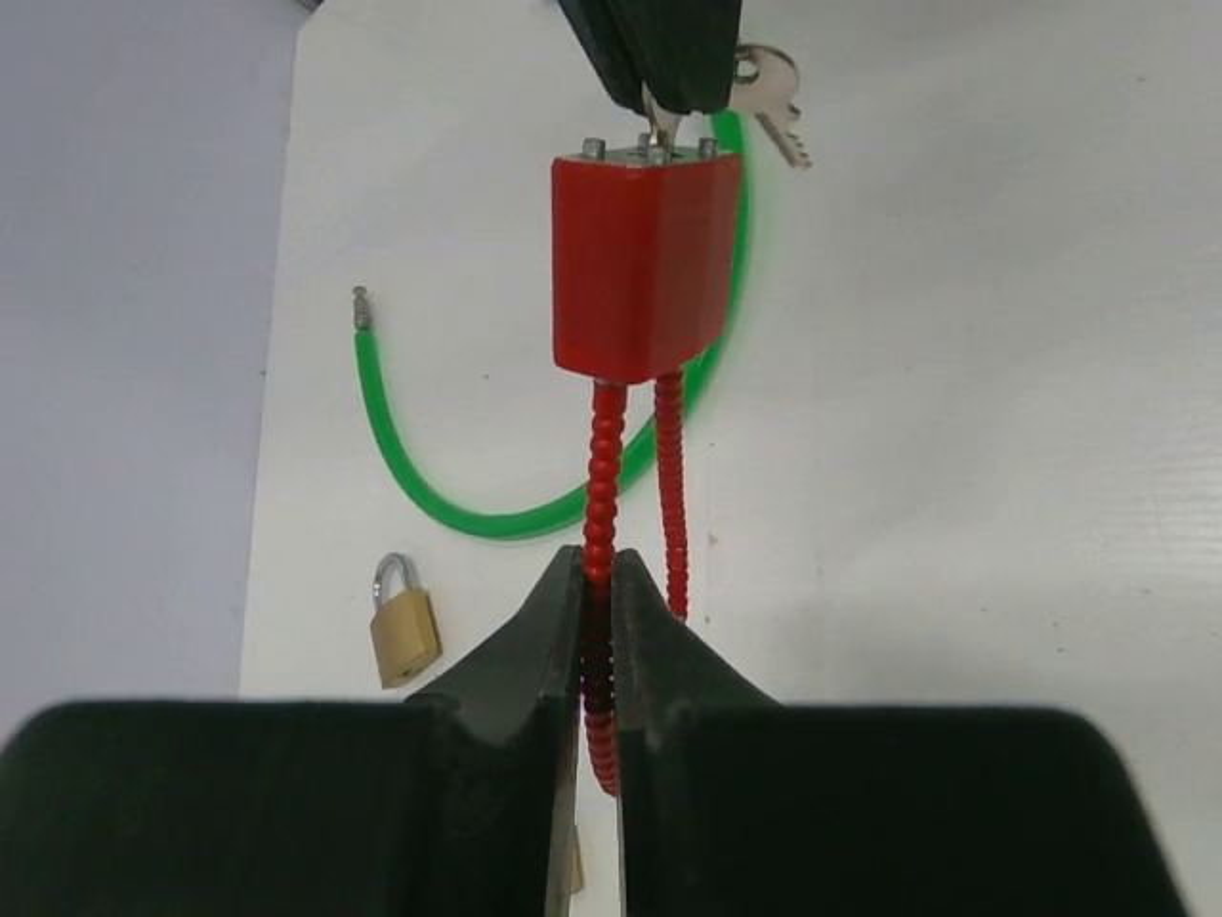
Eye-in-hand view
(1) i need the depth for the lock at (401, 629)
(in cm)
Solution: About 40.4 cm.
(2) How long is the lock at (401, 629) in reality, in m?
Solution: 0.075 m.
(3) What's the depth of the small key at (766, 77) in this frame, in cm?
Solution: That's 10.8 cm.
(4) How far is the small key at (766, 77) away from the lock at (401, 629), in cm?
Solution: Straight line: 35.8 cm.
